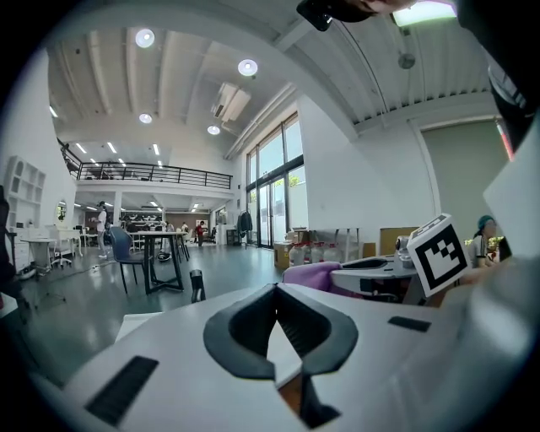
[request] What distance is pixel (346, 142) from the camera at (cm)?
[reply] 202 centimetres.
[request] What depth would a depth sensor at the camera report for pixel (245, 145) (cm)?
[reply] 515 centimetres.
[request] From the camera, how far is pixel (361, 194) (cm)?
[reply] 191 centimetres.
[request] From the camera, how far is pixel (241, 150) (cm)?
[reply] 544 centimetres.
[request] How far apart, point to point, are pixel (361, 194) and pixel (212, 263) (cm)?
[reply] 331 centimetres.
